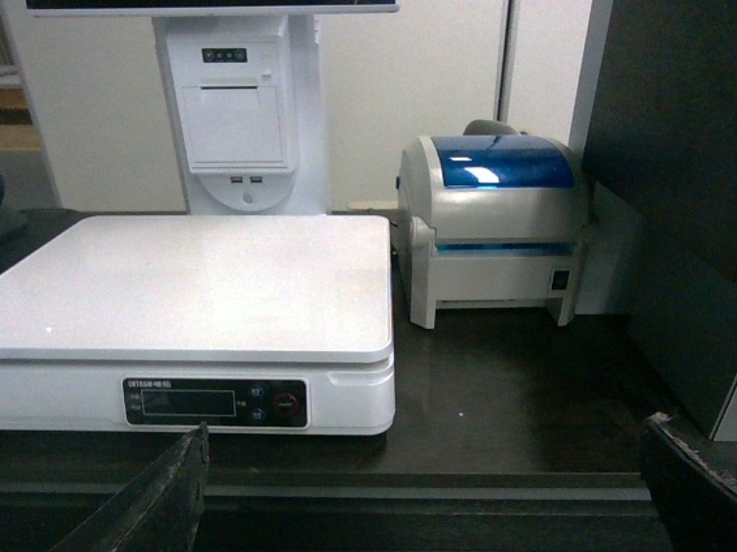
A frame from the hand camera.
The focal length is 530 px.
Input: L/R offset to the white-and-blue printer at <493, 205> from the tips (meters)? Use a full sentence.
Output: Lining my fingers up with the white-and-blue printer at <493, 205> takes a sideways move of 0.099 meters right.
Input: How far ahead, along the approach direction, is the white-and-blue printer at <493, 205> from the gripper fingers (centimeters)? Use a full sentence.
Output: Measured along the approach axis, the fingertips are short of the white-and-blue printer at <493, 205> by 40.7 centimeters.
